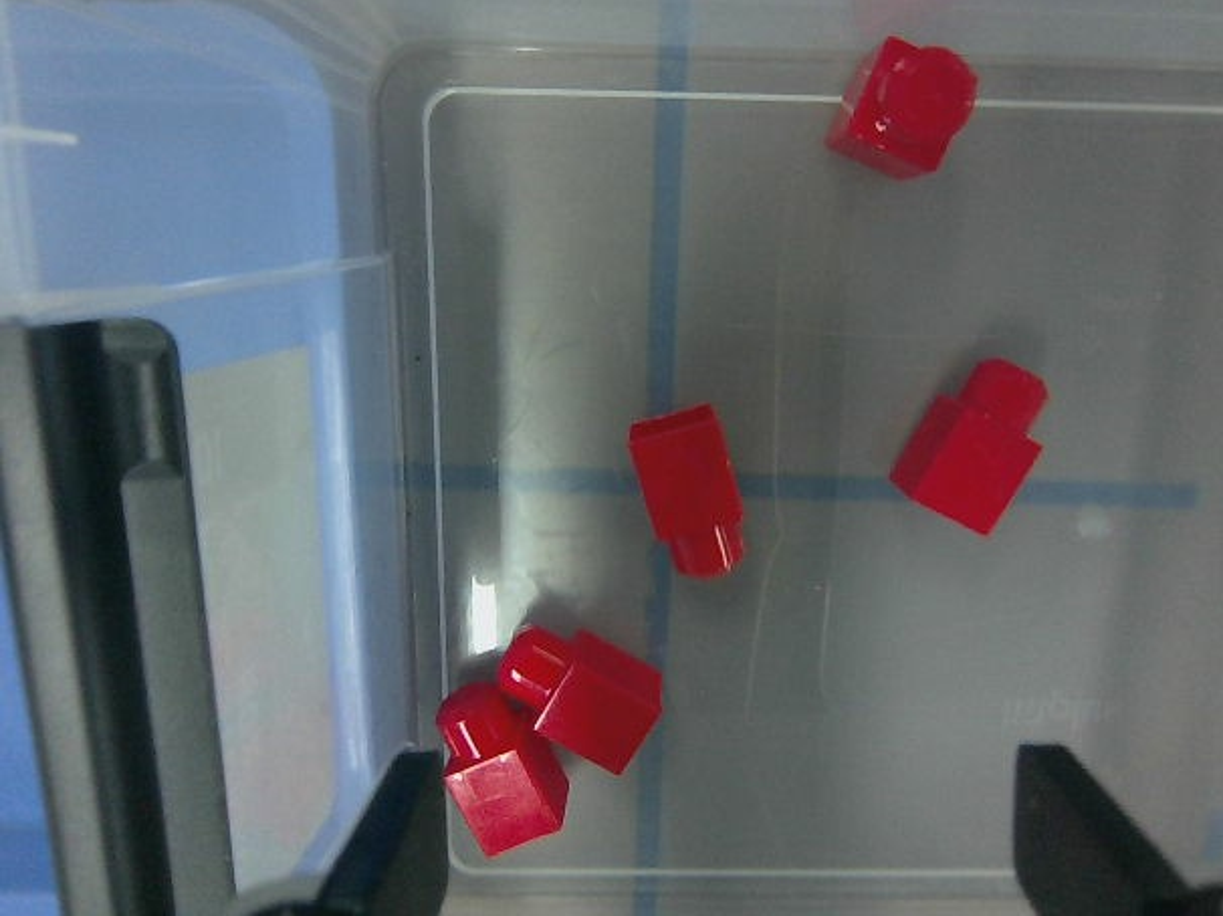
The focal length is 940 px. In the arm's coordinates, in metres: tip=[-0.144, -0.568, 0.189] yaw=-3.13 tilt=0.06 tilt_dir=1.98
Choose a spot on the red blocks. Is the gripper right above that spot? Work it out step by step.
Red blocks: pixel (687, 481)
Going straight down, the gripper lands at: (680, 528)
Error right in the image ≈ 0.002 m
Error up in the image ≈ 0.016 m
Image right, in the arm's axes = (cos(yaw), sin(yaw)) = (cos(-3.13), sin(-3.13)) = (-1.000, -0.012)
Image up, in the arm's axes = (-sin(yaw), cos(yaw)) = (0.012, -1.000)
Move = error right × image right + error up × image up = 0.002 × (-1.000, -0.012) + 0.016 × (0.012, -1.000) = (-0.002, -0.016) m
Goal = tip + move = (-0.144, -0.568) + (-0.002, -0.016) = (-0.146, -0.584) m
Length of the move = √((-0.002)² + (-0.016)²) = 0.016 m
Lined up (within 0.02 m)? 0.016 < 0.02, so yes
